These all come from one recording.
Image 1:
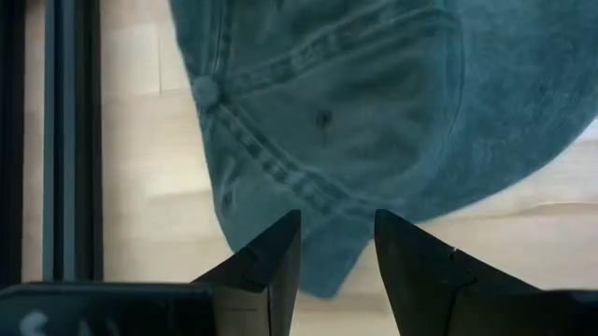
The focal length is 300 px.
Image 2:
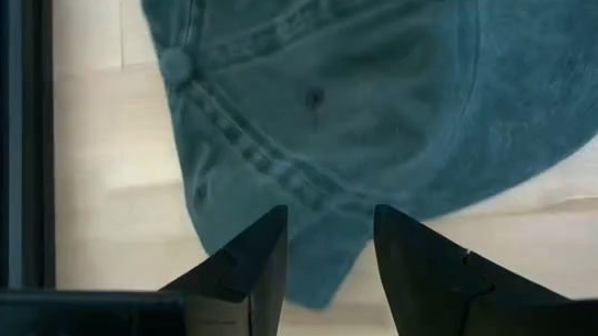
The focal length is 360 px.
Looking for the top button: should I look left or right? left
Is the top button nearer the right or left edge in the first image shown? left
